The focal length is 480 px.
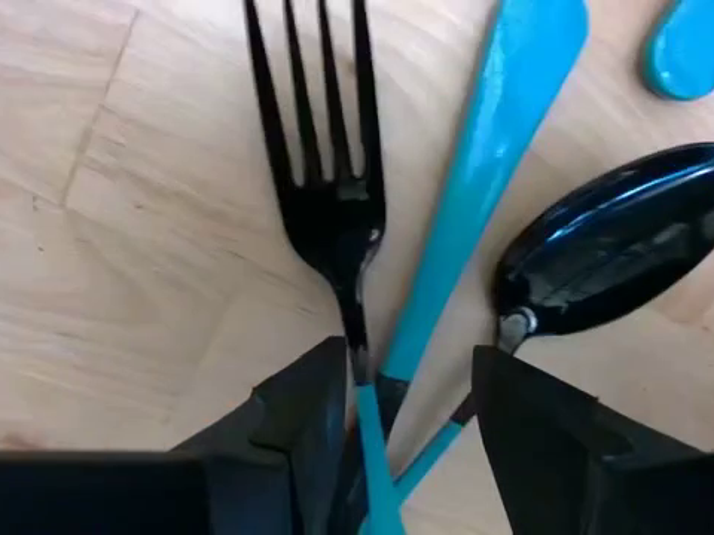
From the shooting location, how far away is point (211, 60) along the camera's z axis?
106 mm

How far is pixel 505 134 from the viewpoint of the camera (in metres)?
0.114

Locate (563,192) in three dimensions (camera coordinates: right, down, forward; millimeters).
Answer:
(54, -20, 125)

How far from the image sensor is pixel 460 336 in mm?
136

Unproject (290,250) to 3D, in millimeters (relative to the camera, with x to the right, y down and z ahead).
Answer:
(-17, -4, 122)

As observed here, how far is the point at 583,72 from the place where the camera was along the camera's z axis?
0.115 metres

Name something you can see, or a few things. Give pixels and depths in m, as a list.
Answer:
- spoon [619, 240]: 0.111 m
- fork [333, 223]: 0.118 m

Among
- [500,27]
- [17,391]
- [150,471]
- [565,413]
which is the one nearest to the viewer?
[150,471]

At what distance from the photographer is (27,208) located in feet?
0.367

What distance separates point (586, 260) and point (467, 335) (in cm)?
3.8

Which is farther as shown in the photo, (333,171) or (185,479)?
(333,171)

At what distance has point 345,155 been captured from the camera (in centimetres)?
11.5

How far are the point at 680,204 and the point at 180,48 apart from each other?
11.4 cm

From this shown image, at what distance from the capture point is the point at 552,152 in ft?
0.396

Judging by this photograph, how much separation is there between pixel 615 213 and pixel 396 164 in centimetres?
5.1

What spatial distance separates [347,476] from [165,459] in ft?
0.373

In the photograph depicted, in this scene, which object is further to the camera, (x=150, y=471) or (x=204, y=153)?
(x=204, y=153)

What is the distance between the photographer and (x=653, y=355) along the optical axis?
146 millimetres
